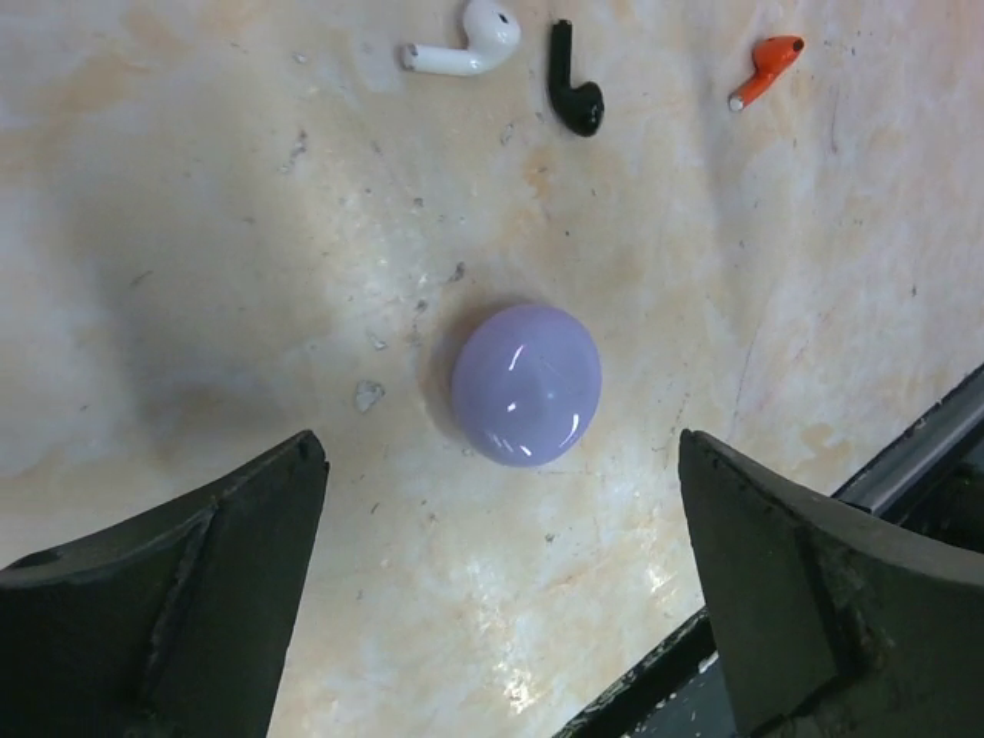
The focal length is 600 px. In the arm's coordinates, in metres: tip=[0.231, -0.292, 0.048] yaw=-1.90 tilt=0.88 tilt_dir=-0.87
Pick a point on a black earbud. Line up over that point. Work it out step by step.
Black earbud: pixel (577, 85)
Where the gripper would land: (456, 426)
Offset right in the picture: about 0.046 m
Offset up in the picture: about 0.100 m
Picture right, in the arm's axes = (cos(yaw), sin(yaw)) = (cos(-1.90), sin(-1.90)) = (-0.323, -0.946)
Picture up, in the arm's axes = (-sin(yaw), cos(yaw)) = (0.946, -0.323)
Move = offset right * picture right + offset up * picture up = 0.046 * (-0.323, -0.946) + 0.100 * (0.946, -0.323) = (0.080, -0.076) m
Goal = tip + move = (0.231, -0.292) + (0.080, -0.076) = (0.311, -0.368) m
Distance to move = sqrt(0.080^2 + (-0.076)^2) = 0.110 m
Lined up before the move (within 0.02 m)? 0.110 >= 0.02, so no
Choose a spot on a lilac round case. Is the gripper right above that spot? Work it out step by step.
Lilac round case: pixel (526, 383)
Where the gripper would land: (456, 426)
Offset right in the picture: about 0.017 m
Offset up in the picture: about 0.011 m
Picture right, in the arm's axes = (cos(yaw), sin(yaw)) = (cos(-1.90), sin(-1.90)) = (-0.323, -0.946)
Picture up, in the arm's axes = (-sin(yaw), cos(yaw)) = (0.946, -0.323)
Move = offset right * picture right + offset up * picture up = 0.017 * (-0.323, -0.946) + 0.011 * (0.946, -0.323) = (0.005, -0.020) m
Goal = tip + move = (0.231, -0.292) + (0.005, -0.020) = (0.236, -0.312) m
Distance to move = sqrt(0.005^2 + (-0.020)^2) = 0.021 m
Lined up (within 0.02 m)? 0.021 >= 0.02, so no
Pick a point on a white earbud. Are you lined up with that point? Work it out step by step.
White earbud: pixel (486, 49)
Where the gripper would land: (456, 426)
Offset right in the picture: about 0.008 m
Offset up in the picture: about 0.100 m
Picture right, in the arm's axes = (cos(yaw), sin(yaw)) = (cos(-1.90), sin(-1.90)) = (-0.323, -0.946)
Picture up, in the arm's axes = (-sin(yaw), cos(yaw)) = (0.946, -0.323)
Move = offset right * picture right + offset up * picture up = 0.008 * (-0.323, -0.946) + 0.100 * (0.946, -0.323) = (0.092, -0.040) m
Goal = tip + move = (0.231, -0.292) + (0.092, -0.040) = (0.323, -0.332) m
Distance to move = sqrt(0.092^2 + (-0.040)^2) = 0.100 m
Lined up (within 0.02 m)? 0.100 >= 0.02, so no
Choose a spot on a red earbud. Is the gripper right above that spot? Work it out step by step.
Red earbud: pixel (767, 69)
Where the gripper would land: (456, 426)
Offset right in the picture: about 0.131 m
Offset up in the picture: about 0.118 m
Picture right, in the arm's axes = (cos(yaw), sin(yaw)) = (cos(-1.90), sin(-1.90)) = (-0.323, -0.946)
Picture up, in the arm's axes = (-sin(yaw), cos(yaw)) = (0.946, -0.323)
Move = offset right * picture right + offset up * picture up = 0.131 * (-0.323, -0.946) + 0.118 * (0.946, -0.323) = (0.069, -0.162) m
Goal = tip + move = (0.231, -0.292) + (0.069, -0.162) = (0.300, -0.454) m
Distance to move = sqrt(0.069^2 + (-0.162)^2) = 0.176 m
Lined up (within 0.02 m)? 0.176 >= 0.02, so no
